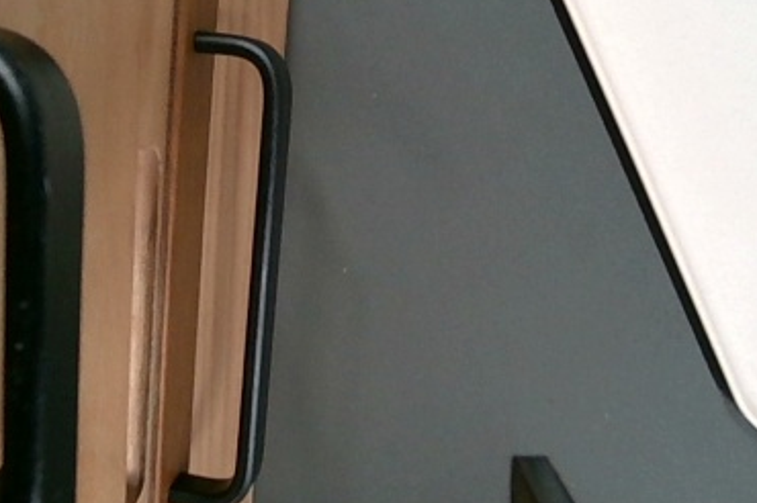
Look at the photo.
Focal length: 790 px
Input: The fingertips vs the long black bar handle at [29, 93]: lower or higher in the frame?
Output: The fingertips are lower in the frame.
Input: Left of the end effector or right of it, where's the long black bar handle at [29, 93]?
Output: Left, no doubt.
